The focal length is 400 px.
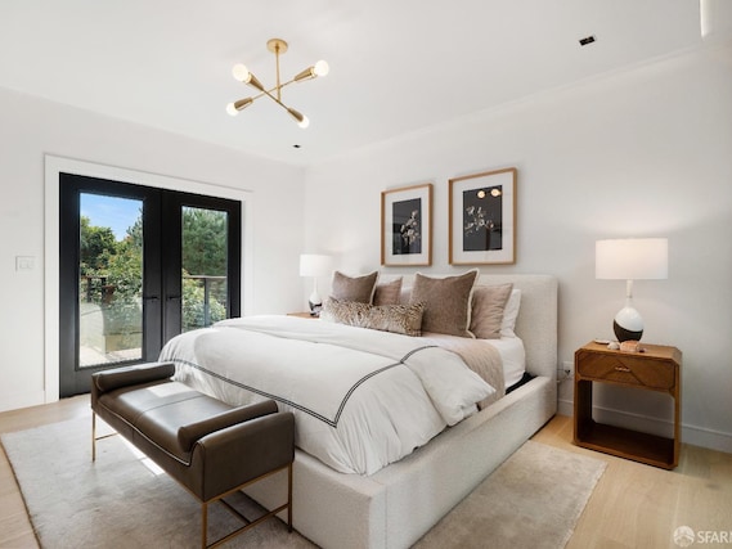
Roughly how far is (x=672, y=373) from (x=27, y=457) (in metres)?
3.91

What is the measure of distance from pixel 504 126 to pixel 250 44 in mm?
2250

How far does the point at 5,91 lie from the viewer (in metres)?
3.12

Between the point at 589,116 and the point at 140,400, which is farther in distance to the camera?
the point at 589,116

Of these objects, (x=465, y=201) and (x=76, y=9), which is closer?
(x=76, y=9)

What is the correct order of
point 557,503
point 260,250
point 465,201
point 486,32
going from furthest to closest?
point 260,250 > point 465,201 > point 486,32 > point 557,503

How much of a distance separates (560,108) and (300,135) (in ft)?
8.05

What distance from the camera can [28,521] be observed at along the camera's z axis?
5.95ft

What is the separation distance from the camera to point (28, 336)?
3.26m

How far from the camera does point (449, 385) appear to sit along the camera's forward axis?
6.54 feet

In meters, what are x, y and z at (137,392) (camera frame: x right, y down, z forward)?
(-1.31, 0.67, 2.23)

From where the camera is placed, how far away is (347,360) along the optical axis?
1973mm

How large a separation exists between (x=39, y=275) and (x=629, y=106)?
4.88m

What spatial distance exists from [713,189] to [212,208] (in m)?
4.39

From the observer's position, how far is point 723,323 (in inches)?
105

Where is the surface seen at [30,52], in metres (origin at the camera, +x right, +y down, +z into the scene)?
(-2.25, -1.49, 2.59)

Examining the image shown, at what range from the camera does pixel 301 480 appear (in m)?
1.71

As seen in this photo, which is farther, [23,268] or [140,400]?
[23,268]

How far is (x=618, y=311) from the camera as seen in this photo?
3.04 metres

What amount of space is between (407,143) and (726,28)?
2.50m

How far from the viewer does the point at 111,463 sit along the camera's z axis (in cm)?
234

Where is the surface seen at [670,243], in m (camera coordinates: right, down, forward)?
(2.08, -0.21, 2.84)

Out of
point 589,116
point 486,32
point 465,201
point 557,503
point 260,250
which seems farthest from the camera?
point 260,250
